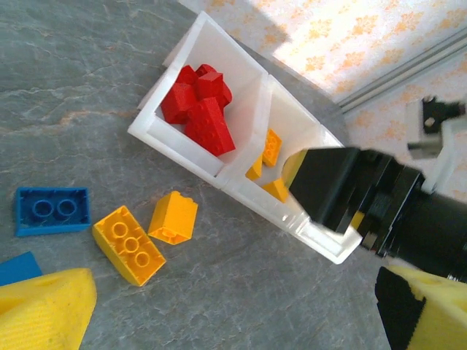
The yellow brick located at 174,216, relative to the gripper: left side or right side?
left

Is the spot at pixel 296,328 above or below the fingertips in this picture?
below

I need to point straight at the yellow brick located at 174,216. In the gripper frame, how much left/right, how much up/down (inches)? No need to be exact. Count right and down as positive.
(-2, 3)

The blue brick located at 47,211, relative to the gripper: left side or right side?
left

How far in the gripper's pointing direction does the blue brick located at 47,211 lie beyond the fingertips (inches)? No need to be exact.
4

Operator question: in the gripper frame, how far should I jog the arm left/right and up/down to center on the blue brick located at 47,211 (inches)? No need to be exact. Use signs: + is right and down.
(-6, 2)

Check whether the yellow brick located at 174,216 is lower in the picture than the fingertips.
no

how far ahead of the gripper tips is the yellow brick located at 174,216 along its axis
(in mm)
158

